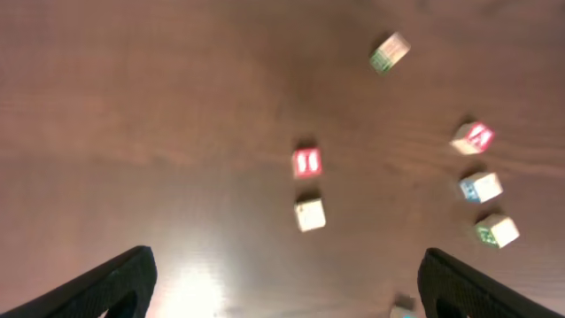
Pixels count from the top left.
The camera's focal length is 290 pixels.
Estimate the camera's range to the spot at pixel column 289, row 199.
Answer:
38 centimetres
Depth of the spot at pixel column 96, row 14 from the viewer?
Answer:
37 centimetres
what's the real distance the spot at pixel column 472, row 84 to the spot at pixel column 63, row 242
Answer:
59 centimetres
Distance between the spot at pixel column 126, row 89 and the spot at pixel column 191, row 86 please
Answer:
8 centimetres
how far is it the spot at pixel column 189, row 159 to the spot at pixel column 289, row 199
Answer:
14 centimetres
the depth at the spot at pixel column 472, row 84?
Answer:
41 centimetres
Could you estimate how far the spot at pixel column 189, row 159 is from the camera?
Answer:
37 centimetres
